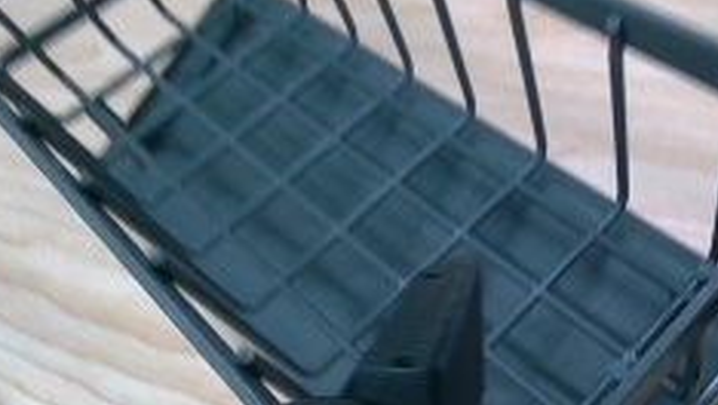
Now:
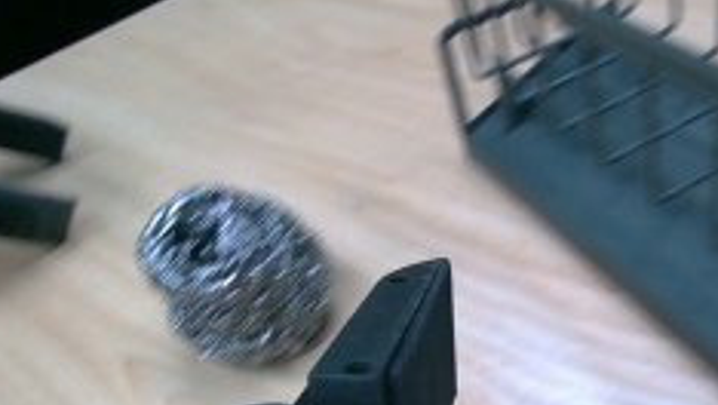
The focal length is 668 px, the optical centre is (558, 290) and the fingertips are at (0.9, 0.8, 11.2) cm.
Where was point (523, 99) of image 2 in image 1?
[145, 127]
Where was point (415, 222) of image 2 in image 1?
[52, 301]
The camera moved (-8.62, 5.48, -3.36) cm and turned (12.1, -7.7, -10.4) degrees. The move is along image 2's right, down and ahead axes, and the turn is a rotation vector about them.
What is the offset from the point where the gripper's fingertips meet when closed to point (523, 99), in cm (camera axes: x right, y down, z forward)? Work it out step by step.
In image 1: (145, 127)
Lens distortion: small
Without the rotation = (145, 127) rotated by (-12.1, 7.7, 10.4) degrees = (292, 220)
Disparity in x = 292 - 523 = -231 px
Pixels from centre = 292 - 558 = -266 px
Depth = (focal length × move right - pixels from centre × move ahead) / disparity = (668 × (-8.62) - (-266) × (-3.36)) / (-231) = (-5758.16 - 893.76) / (-231) = -6651.92 / (-231) = 28.8 cm
Right of the camera = (x - centre x) × depth / focal length = (523 - 558) × 28.8 / 668 = -1.5 cm
Down from the camera = (y - centre y) × depth / focal length = (99 - 290) × 28.8 / 668 = -8.2 cm
Offset = (right, down, depth) - fingertips = (-1.5, -8.2, 28.8) - (0.9, 0.8, 11.2) = (-2.4, -9.0, 17.6) cm
Between the fingers? no
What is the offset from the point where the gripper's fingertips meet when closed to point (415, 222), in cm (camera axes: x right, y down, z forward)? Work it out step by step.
In image 1: (52, 301)
Lens distortion: small
Without the rotation = (52, 301) rotated by (-12.1, 7.7, 10.4) degrees = (170, 359)
Disparity in x = 170 - 415 = -245 px
Pixels from centre = 170 - 558 = -388 px
Depth = (focal length × move right - pixels from centre × move ahead) / disparity = (668 × (-8.62) - (-388) × (-3.36)) / (-245) = (-5758.16 - 1303.68) / (-245) = -7061.84 / (-245) = 28.8 cm
Right of the camera = (x - centre x) × depth / focal length = (415 - 558) × 28.8 / 668 = -6.2 cm
Down from the camera = (y - centre y) × depth / focal length = (222 - 290) × 28.8 / 668 = -2.9 cm
Offset = (right, down, depth) - fingertips = (-6.2, -2.9, 28.8) - (0.9, 0.8, 11.2) = (-7.1, -3.7, 17.6) cm
Between the fingers? no
